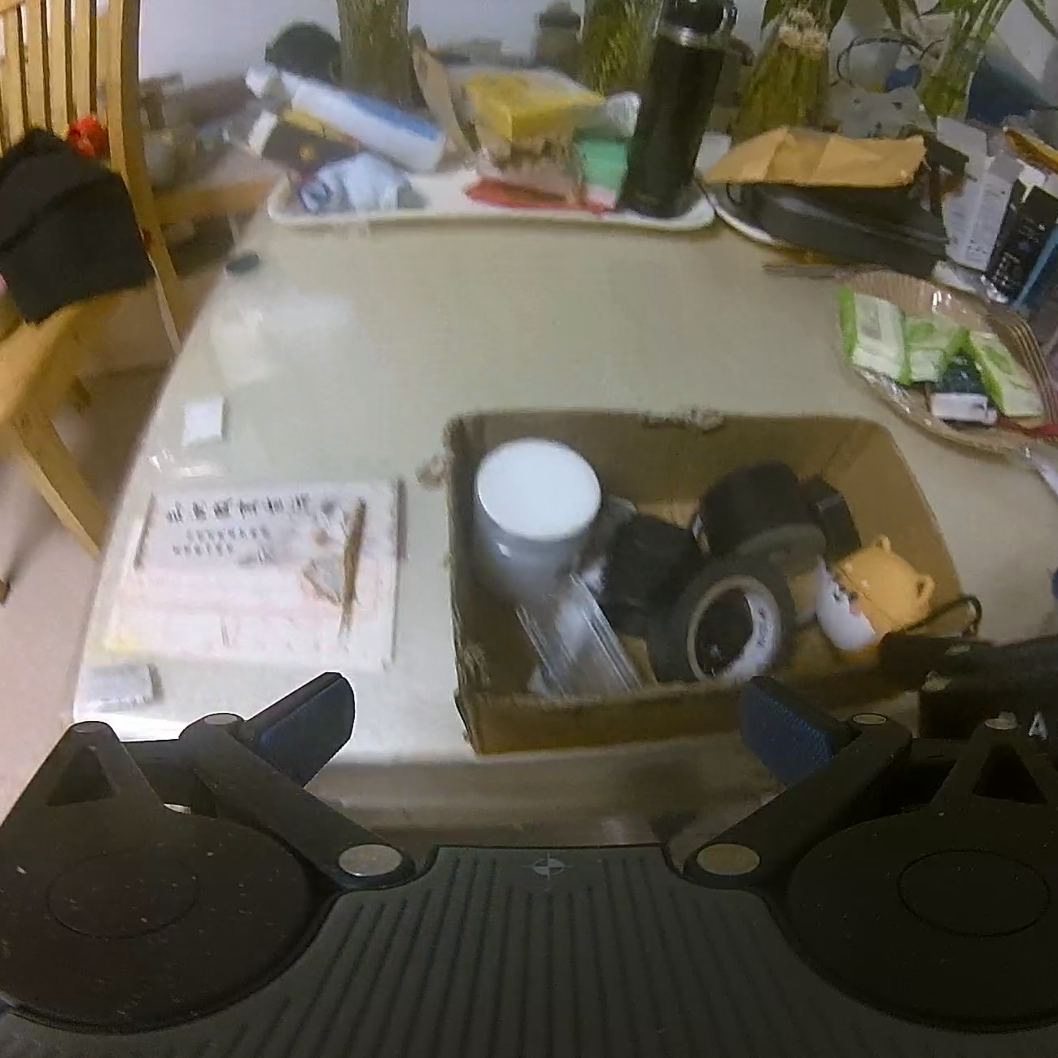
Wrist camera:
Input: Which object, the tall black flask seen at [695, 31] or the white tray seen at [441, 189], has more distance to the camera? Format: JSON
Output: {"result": "white tray"}
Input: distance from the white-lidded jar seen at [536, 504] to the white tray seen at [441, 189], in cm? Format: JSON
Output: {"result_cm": 42.4}
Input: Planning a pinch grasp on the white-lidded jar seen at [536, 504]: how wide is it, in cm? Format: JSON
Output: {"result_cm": 4.8}
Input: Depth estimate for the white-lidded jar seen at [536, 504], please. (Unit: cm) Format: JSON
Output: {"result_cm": 24.6}
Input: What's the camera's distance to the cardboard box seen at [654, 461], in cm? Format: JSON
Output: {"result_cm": 29.7}
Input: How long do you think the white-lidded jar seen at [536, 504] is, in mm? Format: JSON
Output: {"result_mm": 71}
